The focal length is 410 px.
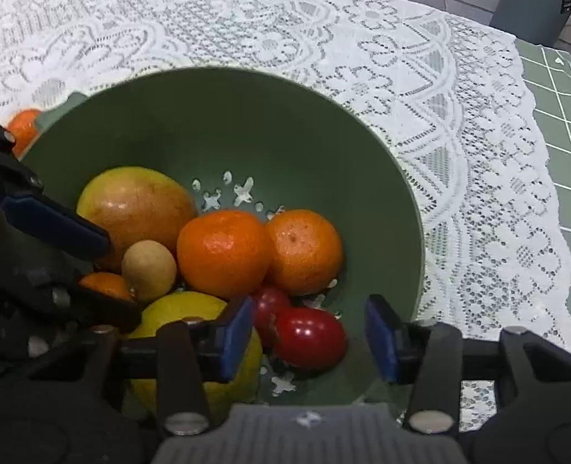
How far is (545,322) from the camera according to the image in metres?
0.24

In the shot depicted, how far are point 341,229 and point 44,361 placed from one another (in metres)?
0.18

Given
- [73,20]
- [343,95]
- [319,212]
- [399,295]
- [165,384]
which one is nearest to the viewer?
[165,384]

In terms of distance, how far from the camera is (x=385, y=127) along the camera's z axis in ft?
1.03

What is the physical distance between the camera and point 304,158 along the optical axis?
235 millimetres

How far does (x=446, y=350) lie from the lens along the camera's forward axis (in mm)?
83

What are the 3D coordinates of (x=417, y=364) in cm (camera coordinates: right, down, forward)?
(3.1, 3.2, 9.3)

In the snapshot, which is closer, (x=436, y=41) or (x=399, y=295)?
(x=399, y=295)

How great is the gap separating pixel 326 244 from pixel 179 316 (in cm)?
8.5

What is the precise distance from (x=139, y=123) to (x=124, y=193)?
50mm

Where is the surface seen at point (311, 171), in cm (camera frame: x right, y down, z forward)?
(1.5, -3.4, 23.5)

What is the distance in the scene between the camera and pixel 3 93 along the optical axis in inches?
12.34

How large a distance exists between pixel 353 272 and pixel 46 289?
5.99 inches

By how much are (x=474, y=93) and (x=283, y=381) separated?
1.026 feet

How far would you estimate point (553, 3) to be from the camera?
0.97 meters

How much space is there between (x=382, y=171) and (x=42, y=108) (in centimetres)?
28.6

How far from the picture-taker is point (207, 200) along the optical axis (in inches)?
10.58

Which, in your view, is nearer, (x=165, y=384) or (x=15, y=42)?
(x=165, y=384)

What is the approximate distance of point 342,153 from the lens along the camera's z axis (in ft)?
0.70

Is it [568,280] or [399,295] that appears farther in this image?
[568,280]

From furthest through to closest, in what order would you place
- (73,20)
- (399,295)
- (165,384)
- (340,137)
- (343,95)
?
(73,20) > (343,95) > (340,137) > (399,295) > (165,384)

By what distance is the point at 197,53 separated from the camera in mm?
350

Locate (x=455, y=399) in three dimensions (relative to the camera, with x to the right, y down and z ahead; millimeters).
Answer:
(29, 29, 63)
